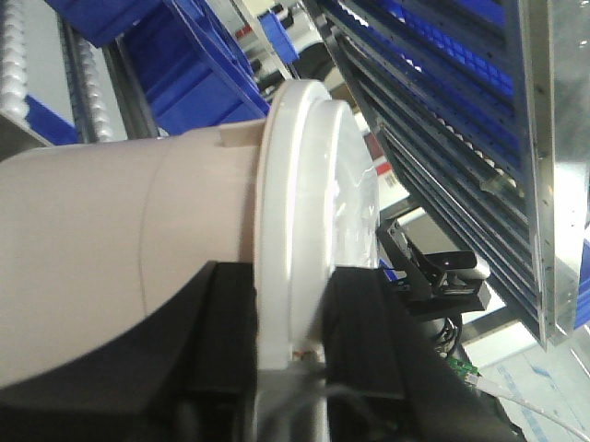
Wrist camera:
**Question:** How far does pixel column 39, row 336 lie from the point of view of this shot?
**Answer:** 5 inches

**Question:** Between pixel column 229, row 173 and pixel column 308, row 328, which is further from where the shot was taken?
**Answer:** Pixel column 229, row 173

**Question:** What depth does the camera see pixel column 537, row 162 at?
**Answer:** 26 inches

